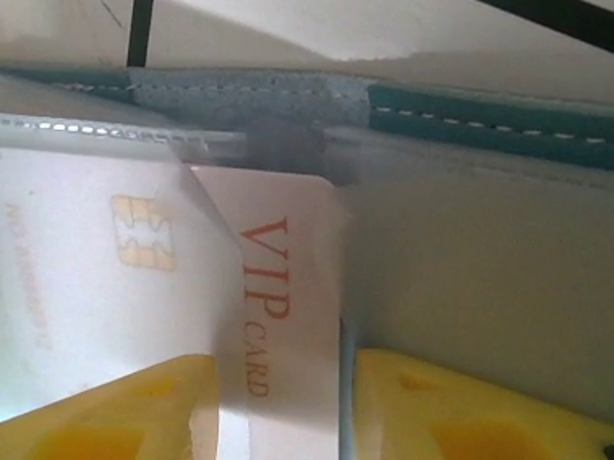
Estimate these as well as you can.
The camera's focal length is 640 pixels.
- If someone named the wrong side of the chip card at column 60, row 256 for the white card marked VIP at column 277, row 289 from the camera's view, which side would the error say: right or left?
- Left
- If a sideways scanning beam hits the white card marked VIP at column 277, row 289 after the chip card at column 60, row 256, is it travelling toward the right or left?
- Right
